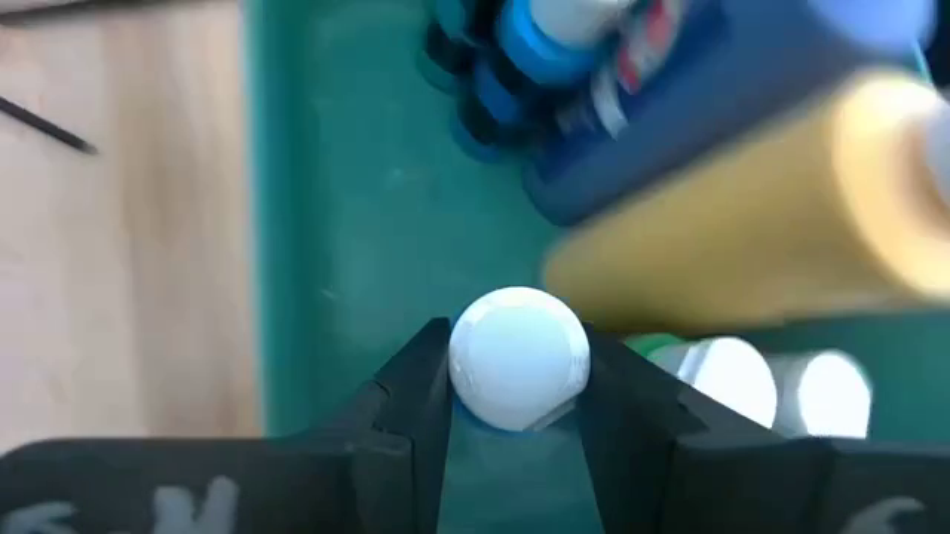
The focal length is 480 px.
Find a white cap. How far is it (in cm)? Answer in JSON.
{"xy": [520, 349], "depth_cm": 9.1}
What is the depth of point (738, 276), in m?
0.115
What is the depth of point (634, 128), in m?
0.153
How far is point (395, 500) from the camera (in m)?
0.049
